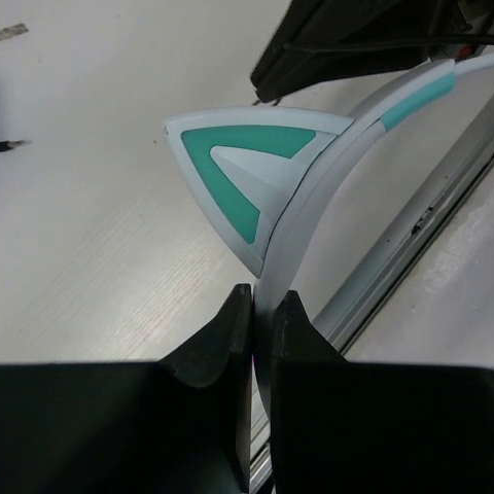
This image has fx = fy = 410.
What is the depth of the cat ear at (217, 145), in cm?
11.6
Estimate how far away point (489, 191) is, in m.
0.398
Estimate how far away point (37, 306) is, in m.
0.362
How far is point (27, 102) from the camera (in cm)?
36.5
